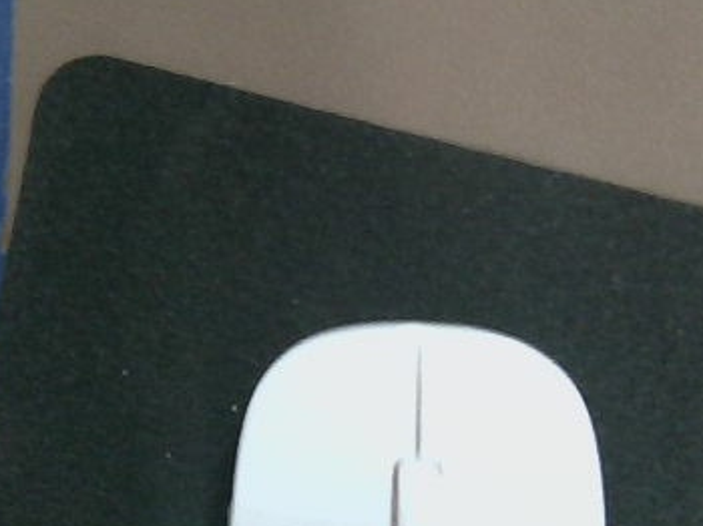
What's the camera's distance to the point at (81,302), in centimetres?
roughly 16.1 centimetres
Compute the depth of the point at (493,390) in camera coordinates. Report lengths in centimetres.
roughly 15.1 centimetres
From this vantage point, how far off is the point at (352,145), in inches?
roughly 6.1 inches
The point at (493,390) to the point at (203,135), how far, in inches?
roughly 2.5 inches
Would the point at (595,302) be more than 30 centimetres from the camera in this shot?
no
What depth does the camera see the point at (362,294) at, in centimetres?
roughly 15.7 centimetres
